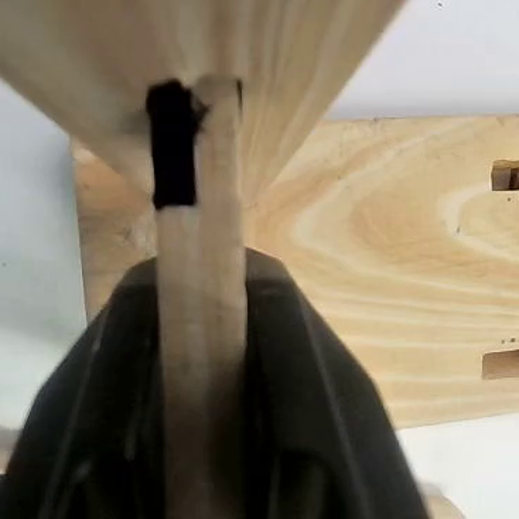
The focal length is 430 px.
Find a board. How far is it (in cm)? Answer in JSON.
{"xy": [430, 235], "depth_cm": 14.7}
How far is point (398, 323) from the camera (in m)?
0.15
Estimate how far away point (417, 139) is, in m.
0.14
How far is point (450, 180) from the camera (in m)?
0.15
